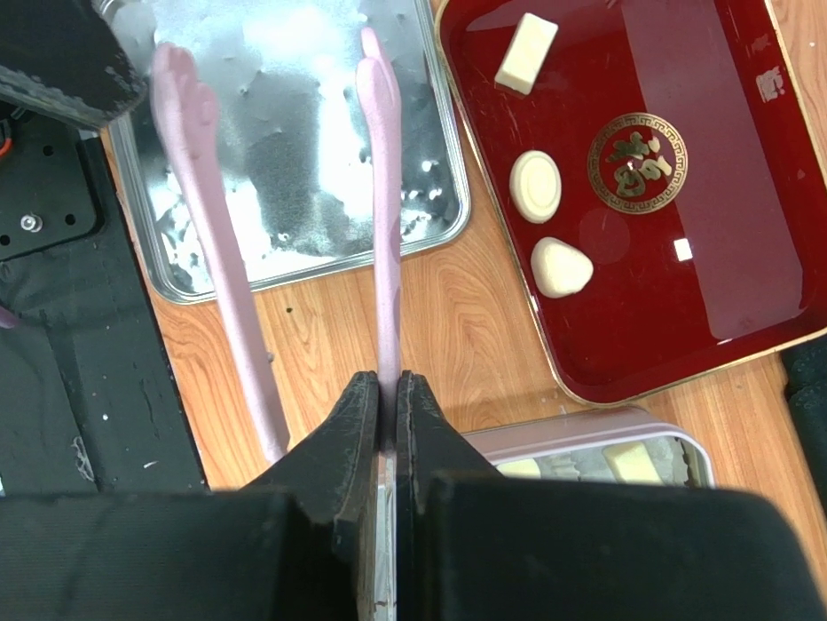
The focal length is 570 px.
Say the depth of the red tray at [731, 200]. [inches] Roughly 12.4 inches from the viewpoint.
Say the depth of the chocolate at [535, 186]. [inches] Roughly 12.0 inches from the viewpoint.
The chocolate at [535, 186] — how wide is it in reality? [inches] I'd say 1.1 inches.
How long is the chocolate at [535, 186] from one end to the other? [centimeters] Estimated 3.8 centimeters.
